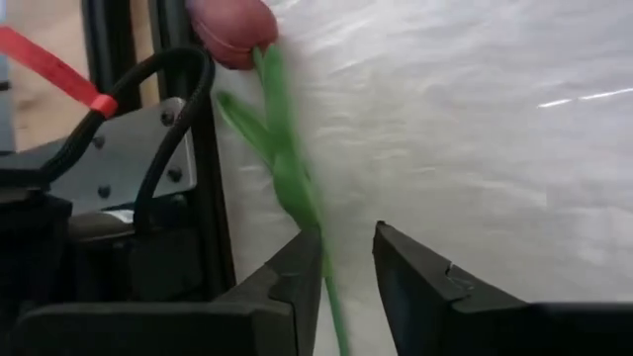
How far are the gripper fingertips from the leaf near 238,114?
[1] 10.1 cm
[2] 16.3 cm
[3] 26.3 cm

1

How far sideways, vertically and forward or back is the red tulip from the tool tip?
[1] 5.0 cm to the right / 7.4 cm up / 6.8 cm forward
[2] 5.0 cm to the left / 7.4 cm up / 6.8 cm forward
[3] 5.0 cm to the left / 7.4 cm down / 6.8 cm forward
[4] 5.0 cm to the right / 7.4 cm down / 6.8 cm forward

2

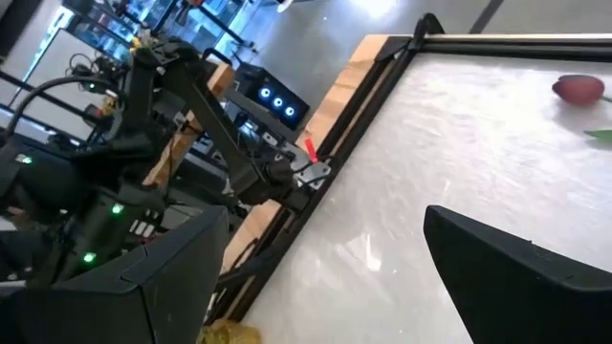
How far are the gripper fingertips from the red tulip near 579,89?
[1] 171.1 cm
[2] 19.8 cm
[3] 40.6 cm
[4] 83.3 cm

3

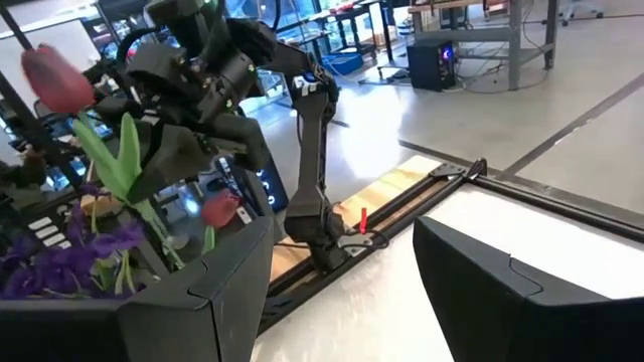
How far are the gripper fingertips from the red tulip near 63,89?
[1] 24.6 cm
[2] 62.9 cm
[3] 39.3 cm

1

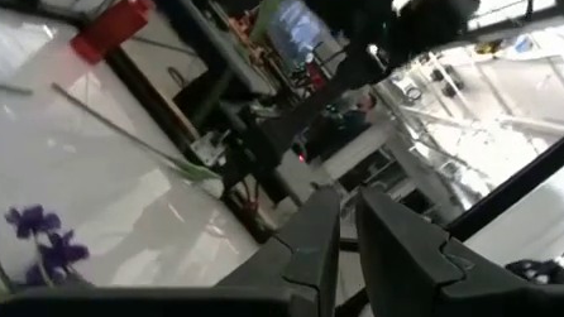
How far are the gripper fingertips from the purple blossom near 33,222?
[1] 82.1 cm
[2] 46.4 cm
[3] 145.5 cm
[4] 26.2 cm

4

